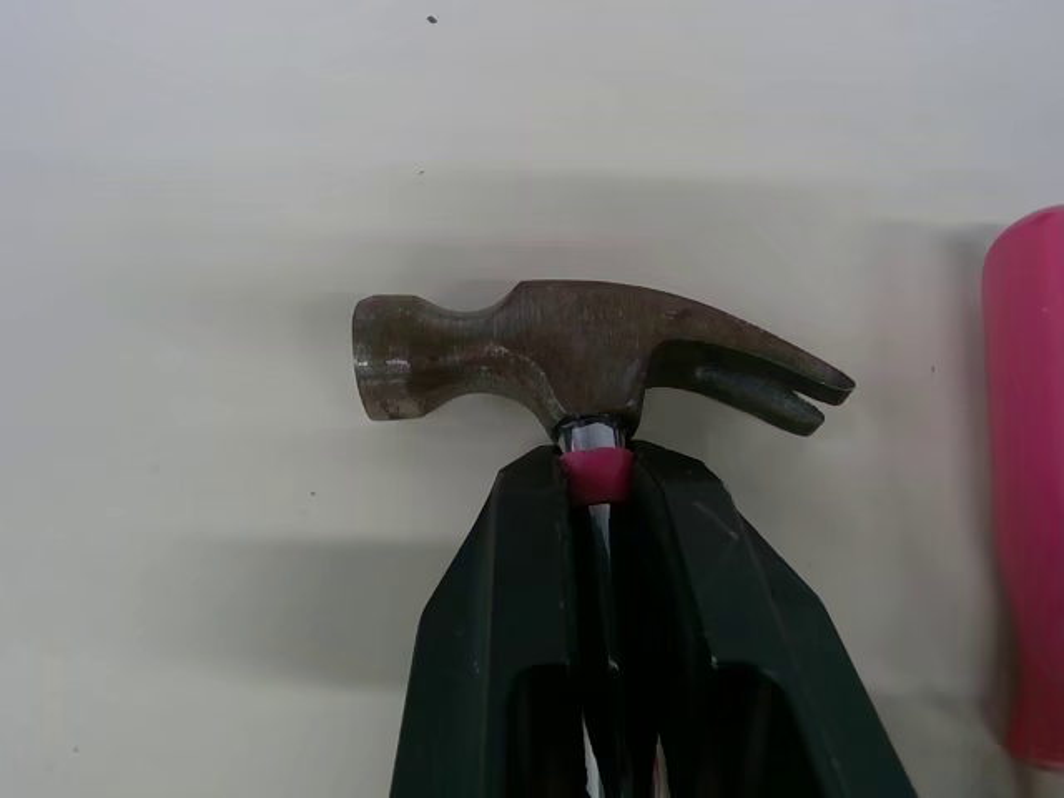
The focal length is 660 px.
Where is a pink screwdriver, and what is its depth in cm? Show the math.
Pixel: (1024, 261)
Endpoints: (1023, 220), (1023, 758)
Span in the image = 758 - 220 = 538 px
Real span ≈ 8.4 cm
Distance = focal length × real span / span in the image = 660 × 8.4 / 538 = 10.3 cm
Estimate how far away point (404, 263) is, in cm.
12.4
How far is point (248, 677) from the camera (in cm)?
9.7
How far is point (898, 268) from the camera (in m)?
0.125
